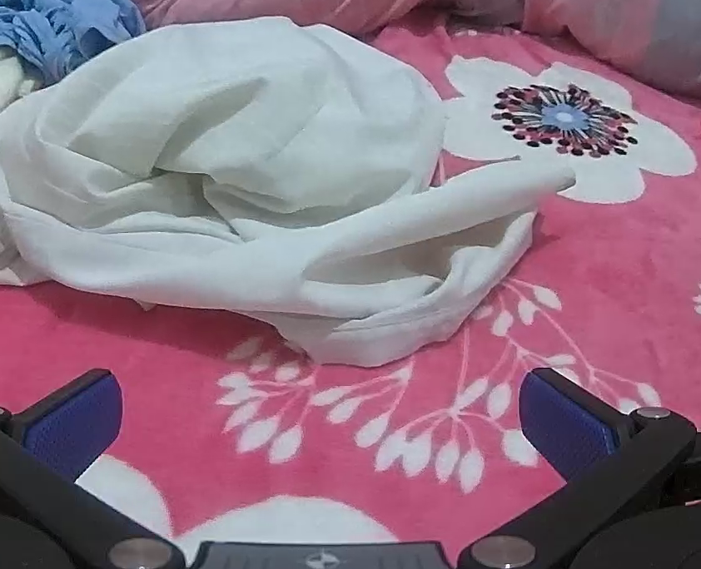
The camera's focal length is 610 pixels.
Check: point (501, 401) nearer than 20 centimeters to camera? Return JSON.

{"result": false}

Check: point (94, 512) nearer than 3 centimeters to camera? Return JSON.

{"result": false}

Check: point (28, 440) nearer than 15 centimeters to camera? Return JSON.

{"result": true}

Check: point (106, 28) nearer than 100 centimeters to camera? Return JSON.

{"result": true}

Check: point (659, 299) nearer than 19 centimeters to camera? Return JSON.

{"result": false}

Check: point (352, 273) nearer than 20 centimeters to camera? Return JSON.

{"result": false}

